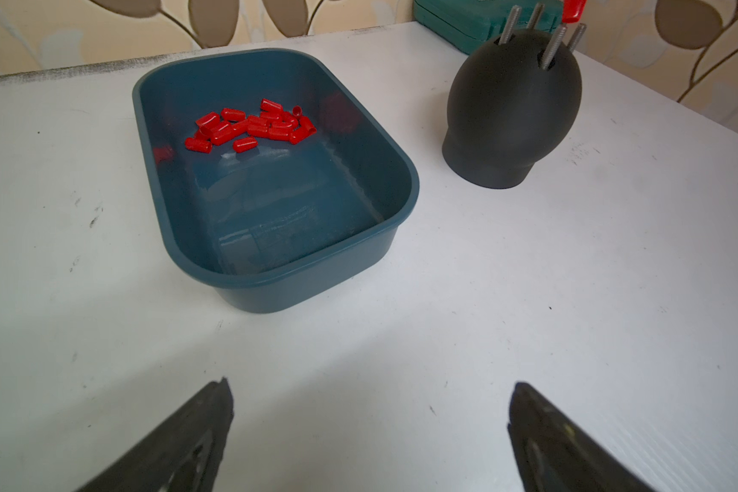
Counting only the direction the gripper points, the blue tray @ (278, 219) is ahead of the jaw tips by 168 mm.
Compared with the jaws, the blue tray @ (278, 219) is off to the left.
